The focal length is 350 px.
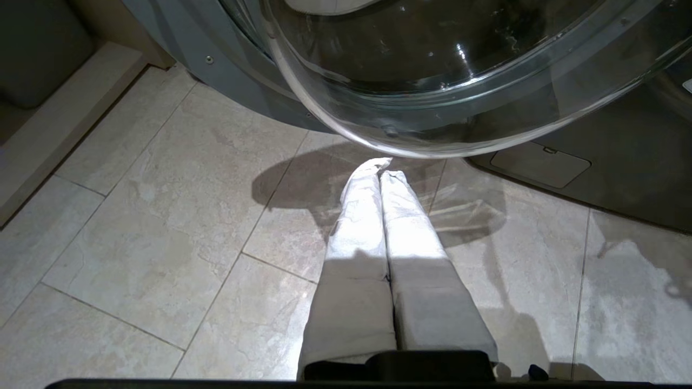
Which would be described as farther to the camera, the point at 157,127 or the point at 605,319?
the point at 157,127

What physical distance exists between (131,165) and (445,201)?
2.329ft

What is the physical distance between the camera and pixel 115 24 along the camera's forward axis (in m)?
0.833

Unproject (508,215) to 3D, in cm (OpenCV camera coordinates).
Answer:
(35.0, 3.8, 76.4)

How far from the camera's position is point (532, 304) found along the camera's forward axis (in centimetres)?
68.2

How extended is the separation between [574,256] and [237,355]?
27.27 inches

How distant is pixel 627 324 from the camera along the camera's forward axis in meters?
0.668

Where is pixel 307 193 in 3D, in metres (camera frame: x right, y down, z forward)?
(-0.085, -0.009, 0.775)

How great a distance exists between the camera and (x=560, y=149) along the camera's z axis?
66.2cm

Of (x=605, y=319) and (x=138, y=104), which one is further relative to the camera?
(x=138, y=104)

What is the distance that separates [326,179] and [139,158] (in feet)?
1.416

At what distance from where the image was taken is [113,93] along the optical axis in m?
0.851

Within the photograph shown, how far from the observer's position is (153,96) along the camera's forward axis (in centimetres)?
88.0

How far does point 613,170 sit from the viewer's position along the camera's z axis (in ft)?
2.163

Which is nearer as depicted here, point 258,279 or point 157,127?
point 258,279

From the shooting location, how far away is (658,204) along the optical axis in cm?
69.5

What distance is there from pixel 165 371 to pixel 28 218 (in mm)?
453

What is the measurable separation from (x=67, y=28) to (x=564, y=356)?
1.249 m

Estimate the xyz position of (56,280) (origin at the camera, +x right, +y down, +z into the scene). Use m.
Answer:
(-0.566, 0.162, 0.686)

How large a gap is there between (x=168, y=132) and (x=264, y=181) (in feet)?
0.887

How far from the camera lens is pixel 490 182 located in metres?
0.799
